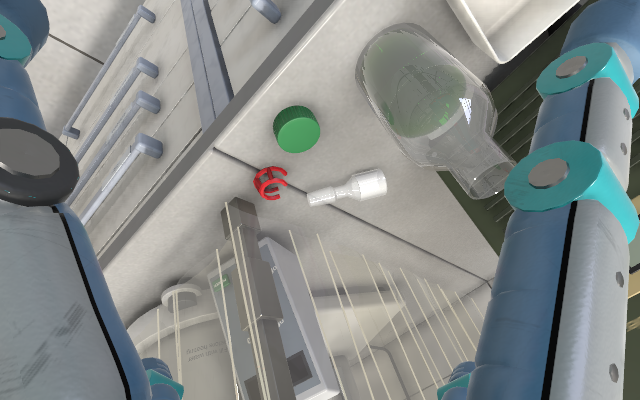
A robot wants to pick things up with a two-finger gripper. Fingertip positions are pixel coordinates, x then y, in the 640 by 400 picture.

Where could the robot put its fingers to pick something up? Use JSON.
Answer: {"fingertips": [[333, 190], [394, 165]]}

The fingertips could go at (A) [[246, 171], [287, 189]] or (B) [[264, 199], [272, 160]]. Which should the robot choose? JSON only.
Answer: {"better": "A", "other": "blocked"}

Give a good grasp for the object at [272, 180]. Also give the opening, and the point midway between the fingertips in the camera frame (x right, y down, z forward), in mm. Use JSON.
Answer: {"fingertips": [[244, 174], [289, 186]], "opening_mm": 61, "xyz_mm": [-62, -23, 449]}

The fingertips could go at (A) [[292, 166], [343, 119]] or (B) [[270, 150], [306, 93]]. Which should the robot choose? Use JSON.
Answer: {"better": "B", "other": "misses"}

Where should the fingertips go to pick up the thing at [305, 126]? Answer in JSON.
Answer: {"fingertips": [[265, 138], [324, 113]]}

